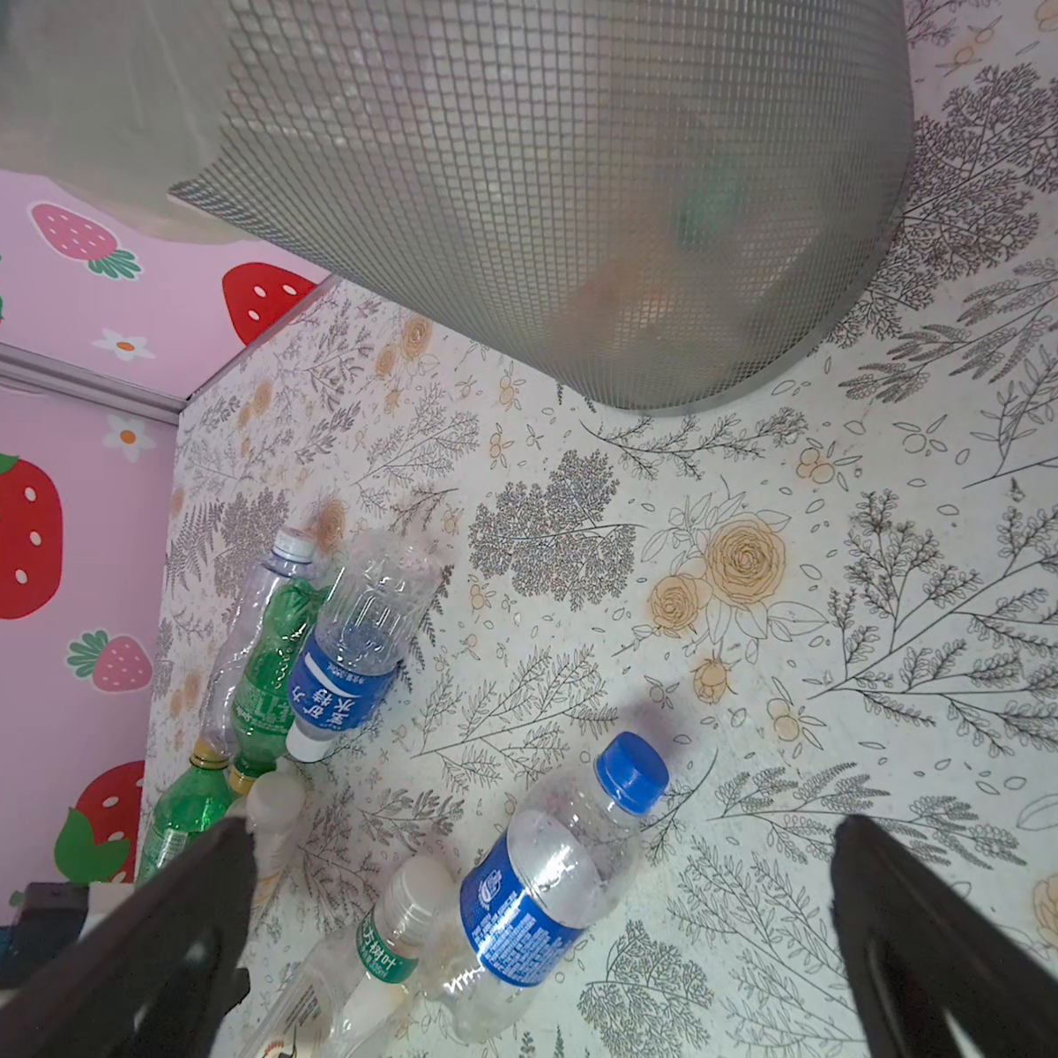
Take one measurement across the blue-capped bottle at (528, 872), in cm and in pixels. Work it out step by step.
True span: about 5.5 cm
Edge pixels: (493, 846), (595, 921)
Span in the image = sqrt((595 - 493)^2 + (921 - 846)^2) = 127 px
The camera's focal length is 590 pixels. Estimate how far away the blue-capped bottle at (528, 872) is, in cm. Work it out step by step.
Distance from the camera = focal length * true span / span in the image = 590 * 5.5 / 127 = 25.6 cm
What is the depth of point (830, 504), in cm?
26.7
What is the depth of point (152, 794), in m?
0.66
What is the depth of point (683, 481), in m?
0.32
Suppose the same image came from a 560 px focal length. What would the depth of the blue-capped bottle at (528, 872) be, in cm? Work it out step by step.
Distance from the camera = focal length * true span / span in the image = 560 * 5.5 / 127 = 24.3 cm
